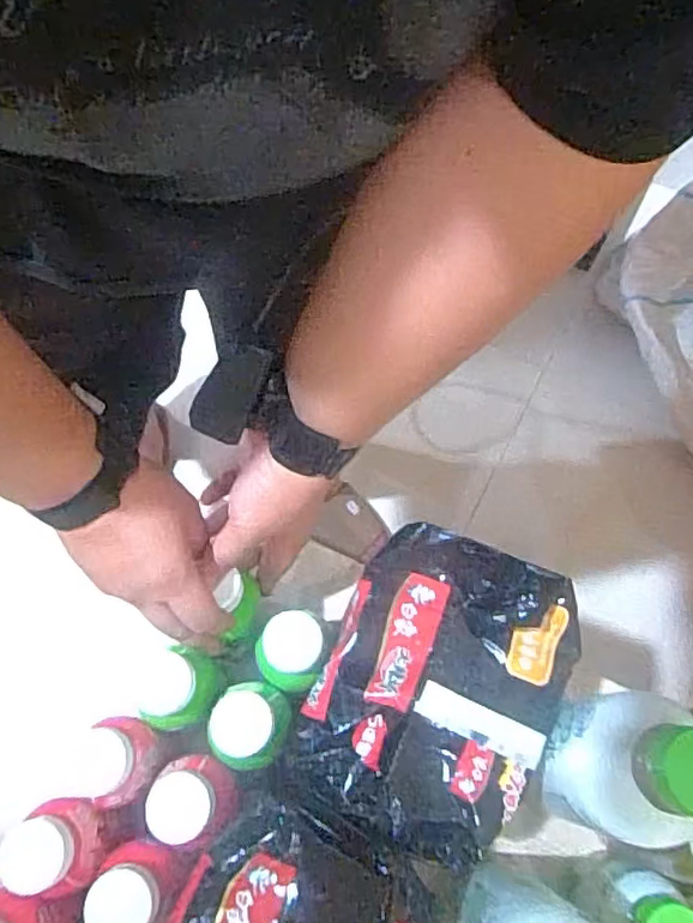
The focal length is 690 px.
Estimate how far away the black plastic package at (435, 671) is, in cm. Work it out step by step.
Opposite edges: (494, 547), (375, 843)
Actual span: about 20.0 cm
Apparent span = sqrt((494 - 375)^2 + (843 - 547)^2) = 319 px
Depth = focal length * actual span / apparent span = 690 * 20.0 / 319 = 43.3 cm
